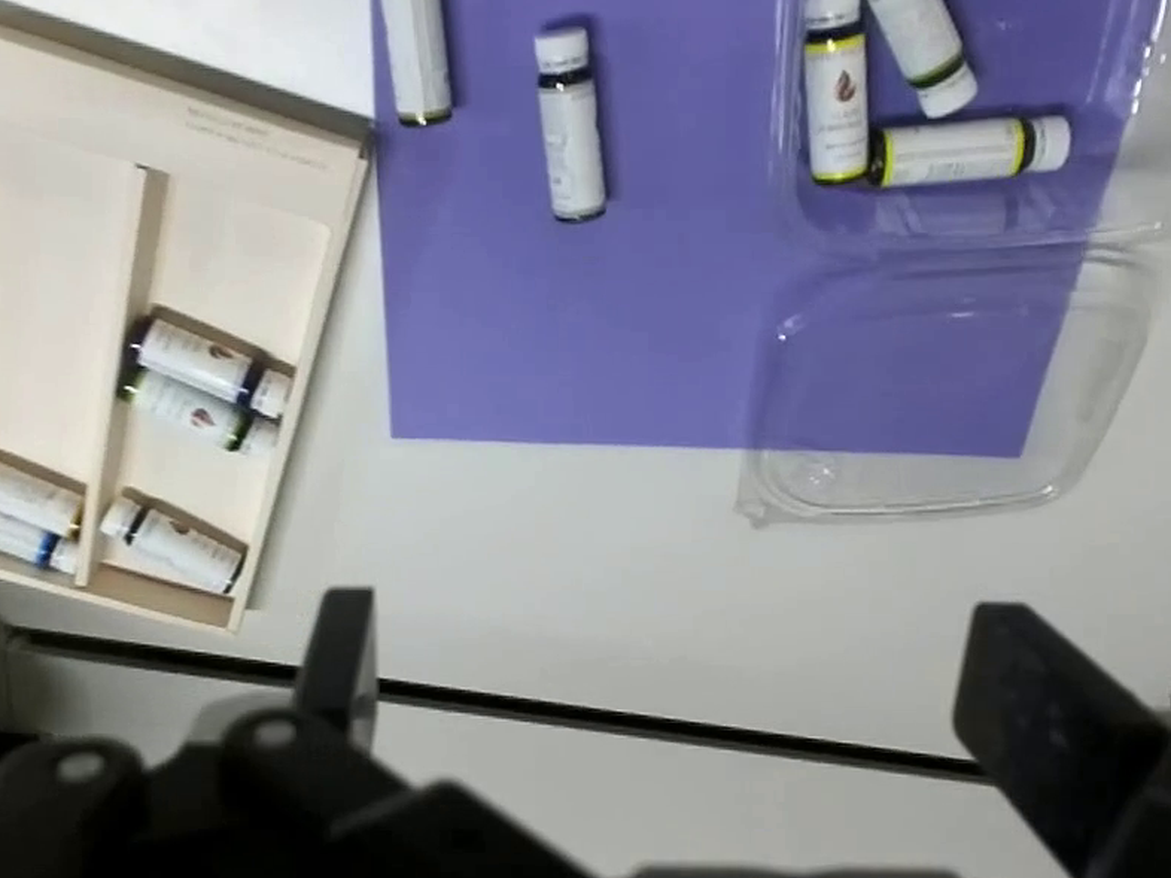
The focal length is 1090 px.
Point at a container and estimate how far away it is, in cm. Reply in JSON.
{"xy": [963, 318], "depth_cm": 52.4}
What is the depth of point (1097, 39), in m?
0.456
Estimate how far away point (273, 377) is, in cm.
54.3
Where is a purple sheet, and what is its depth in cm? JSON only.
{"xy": [578, 330], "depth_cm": 53.6}
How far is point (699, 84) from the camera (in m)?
0.472
